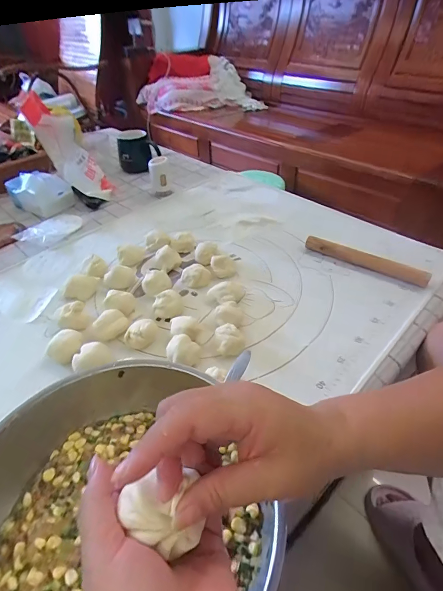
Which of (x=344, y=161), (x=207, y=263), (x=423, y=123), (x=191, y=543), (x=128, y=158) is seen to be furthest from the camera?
(x=423, y=123)

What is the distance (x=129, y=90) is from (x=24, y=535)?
2.363m

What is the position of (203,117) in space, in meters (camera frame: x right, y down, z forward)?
(-0.098, -0.987, 1.959)

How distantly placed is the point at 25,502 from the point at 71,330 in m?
0.218

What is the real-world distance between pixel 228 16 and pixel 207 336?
8.403 ft

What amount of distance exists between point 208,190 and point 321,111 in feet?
4.277

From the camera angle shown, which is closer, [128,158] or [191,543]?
[191,543]

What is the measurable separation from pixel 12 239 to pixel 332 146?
1.199 metres

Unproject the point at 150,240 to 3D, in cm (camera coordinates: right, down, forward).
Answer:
(-13.6, -10.4, 67.6)

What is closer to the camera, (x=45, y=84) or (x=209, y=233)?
(x=209, y=233)

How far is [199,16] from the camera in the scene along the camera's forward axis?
7.183ft

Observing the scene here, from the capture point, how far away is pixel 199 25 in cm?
226.3

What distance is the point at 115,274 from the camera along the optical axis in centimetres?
58.9

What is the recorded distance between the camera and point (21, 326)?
540 mm

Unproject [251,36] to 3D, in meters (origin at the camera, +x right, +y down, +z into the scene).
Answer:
(0.191, -1.640, 2.238)

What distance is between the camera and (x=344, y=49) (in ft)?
5.392

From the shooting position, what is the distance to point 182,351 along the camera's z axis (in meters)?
0.452

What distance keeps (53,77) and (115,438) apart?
8.457 feet

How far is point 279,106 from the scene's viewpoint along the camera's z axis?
80.39 inches

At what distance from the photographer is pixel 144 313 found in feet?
1.806

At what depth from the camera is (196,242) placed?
2.319 feet

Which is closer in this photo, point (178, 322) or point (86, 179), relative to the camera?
point (178, 322)

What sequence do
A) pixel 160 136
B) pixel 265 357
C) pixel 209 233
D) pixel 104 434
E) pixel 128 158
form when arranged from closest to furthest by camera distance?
pixel 104 434 → pixel 265 357 → pixel 209 233 → pixel 128 158 → pixel 160 136
